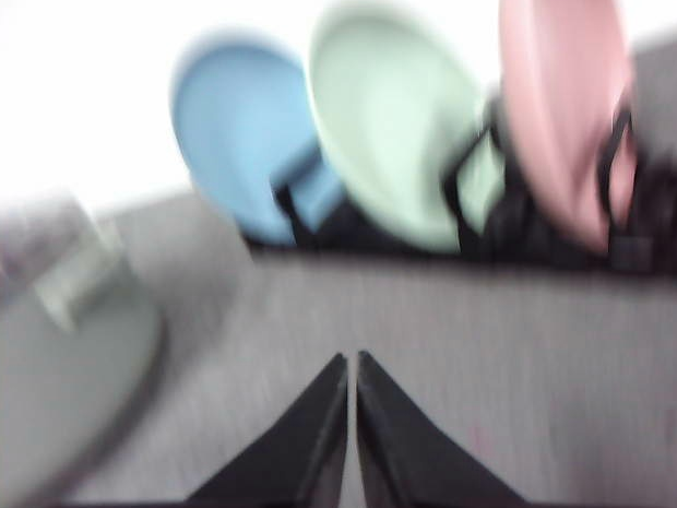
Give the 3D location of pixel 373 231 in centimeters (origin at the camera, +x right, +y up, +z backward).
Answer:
(3.0, 1.9, -41.7)

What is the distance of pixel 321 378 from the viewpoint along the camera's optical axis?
0.111 m

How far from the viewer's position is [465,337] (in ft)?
0.984

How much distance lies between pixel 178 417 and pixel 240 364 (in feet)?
0.172

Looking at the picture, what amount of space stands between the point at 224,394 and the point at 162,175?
1.915 feet

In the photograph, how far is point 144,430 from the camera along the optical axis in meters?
0.337

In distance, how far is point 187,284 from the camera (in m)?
0.484

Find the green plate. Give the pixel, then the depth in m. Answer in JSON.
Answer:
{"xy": [395, 133], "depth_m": 0.394}

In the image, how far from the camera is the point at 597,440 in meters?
0.222

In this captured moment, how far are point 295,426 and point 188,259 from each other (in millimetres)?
468

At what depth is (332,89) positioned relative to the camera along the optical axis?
366mm

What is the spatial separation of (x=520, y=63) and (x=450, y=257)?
0.535 feet

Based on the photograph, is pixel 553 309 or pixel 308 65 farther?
pixel 308 65

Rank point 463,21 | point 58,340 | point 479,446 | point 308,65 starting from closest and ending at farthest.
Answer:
point 479,446, point 58,340, point 308,65, point 463,21

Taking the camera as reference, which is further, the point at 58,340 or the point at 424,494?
the point at 58,340

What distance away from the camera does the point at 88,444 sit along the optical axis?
0.344 meters

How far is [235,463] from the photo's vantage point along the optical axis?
77 millimetres

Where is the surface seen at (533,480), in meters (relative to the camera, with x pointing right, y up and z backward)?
(0.087, -0.100, -0.219)
